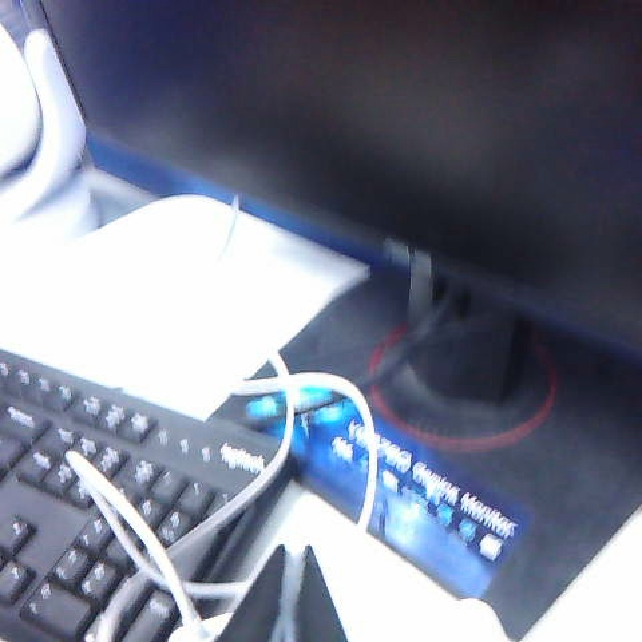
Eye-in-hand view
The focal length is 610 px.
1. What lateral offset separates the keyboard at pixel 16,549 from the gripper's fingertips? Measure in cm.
16.6 centimetres to the left, approximately.
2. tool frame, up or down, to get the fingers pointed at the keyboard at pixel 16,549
It's down.
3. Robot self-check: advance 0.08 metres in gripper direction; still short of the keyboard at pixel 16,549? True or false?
True.
